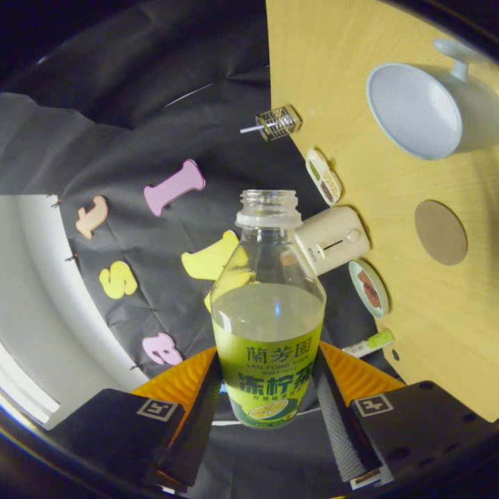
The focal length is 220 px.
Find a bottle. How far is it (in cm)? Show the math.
Location: (269, 295)
Opposite edges: (211, 309), (324, 309)
Apparent span = 324 − 211 = 113 px
Physical span ≈ 5.4 cm
Distance = focal length × physical span ÷ apparent span = 220 × 5.4 ÷ 113 = 10.5 cm
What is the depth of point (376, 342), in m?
0.576
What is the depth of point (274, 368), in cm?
9.8
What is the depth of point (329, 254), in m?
0.503
